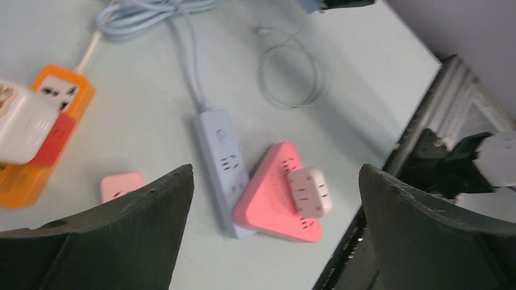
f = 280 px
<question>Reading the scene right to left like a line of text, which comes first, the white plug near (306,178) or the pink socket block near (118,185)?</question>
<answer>the white plug</answer>
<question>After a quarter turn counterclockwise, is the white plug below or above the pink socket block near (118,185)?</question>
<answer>above</answer>
